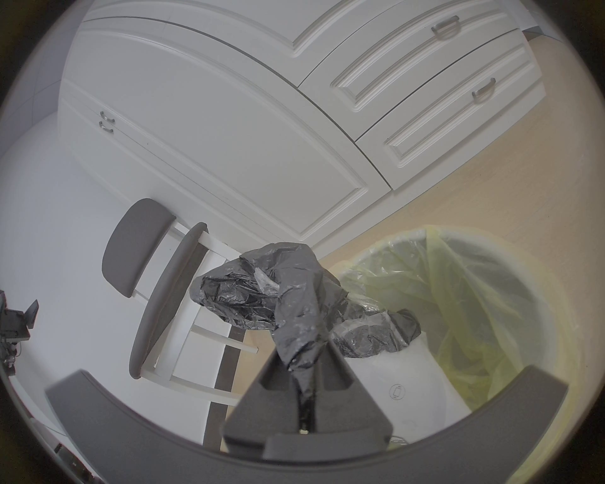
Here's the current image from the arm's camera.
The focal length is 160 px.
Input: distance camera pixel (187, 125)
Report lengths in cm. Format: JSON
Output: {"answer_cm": 33.4}
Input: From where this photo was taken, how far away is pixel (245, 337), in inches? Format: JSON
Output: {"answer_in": 33.4}
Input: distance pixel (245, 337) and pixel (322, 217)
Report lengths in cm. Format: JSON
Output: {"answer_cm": 81.3}
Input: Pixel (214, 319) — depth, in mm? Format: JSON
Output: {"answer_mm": 828}
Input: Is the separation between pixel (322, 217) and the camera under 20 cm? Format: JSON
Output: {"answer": false}
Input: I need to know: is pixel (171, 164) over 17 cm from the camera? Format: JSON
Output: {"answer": true}
